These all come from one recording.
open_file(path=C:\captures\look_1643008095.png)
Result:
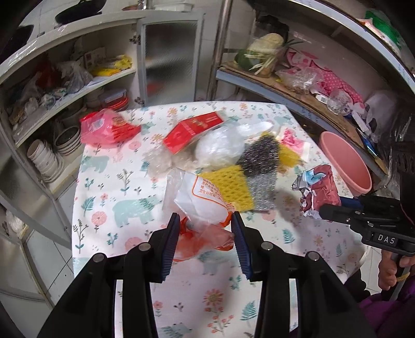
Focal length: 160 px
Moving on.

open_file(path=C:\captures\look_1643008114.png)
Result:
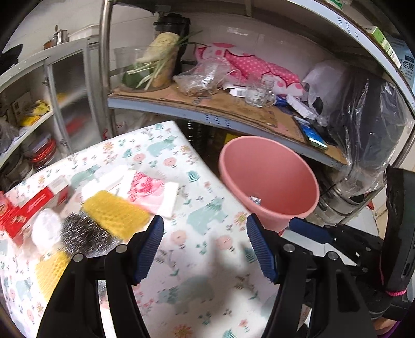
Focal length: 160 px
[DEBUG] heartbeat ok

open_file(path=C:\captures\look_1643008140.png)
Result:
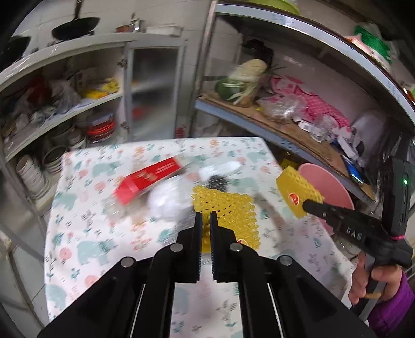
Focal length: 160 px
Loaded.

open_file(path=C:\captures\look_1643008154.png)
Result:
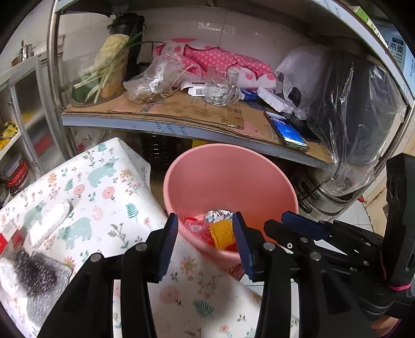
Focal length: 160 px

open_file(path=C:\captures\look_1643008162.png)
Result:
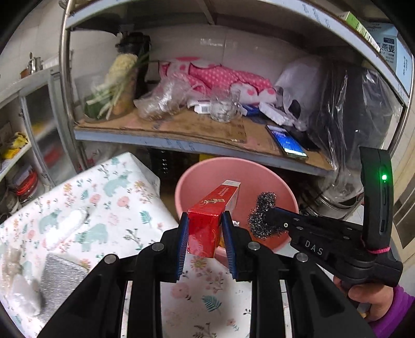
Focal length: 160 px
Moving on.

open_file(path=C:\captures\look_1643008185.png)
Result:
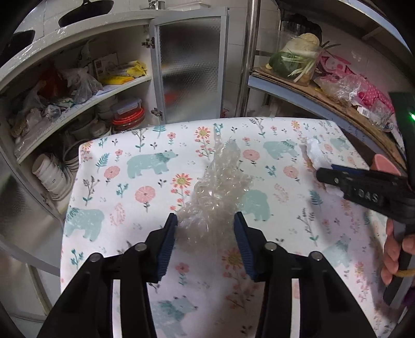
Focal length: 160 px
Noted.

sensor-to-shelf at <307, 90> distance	36 centimeters
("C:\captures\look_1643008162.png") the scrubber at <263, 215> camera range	21 centimeters
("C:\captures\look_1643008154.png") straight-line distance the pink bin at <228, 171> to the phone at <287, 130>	18 centimeters
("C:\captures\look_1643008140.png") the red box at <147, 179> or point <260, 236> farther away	point <260, 236>
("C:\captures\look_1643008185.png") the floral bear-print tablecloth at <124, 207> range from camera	15 centimeters
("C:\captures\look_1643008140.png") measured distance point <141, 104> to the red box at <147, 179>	73 centimeters
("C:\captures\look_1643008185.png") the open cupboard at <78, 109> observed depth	48 centimeters
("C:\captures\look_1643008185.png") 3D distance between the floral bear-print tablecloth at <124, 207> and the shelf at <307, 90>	53 centimeters
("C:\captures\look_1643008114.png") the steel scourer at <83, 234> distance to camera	12 centimeters
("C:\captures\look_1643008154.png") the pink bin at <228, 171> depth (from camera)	35 centimeters
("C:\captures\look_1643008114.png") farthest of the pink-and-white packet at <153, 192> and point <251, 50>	point <251, 50>
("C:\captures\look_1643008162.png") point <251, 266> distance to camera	7 centimeters
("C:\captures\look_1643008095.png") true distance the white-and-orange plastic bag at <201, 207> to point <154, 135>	21 centimeters
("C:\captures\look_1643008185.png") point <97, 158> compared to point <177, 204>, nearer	point <177, 204>
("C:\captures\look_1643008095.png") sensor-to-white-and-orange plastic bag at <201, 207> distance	12 centimeters
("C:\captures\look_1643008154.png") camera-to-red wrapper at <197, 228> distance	37 centimeters
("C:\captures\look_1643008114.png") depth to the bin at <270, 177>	43 centimeters
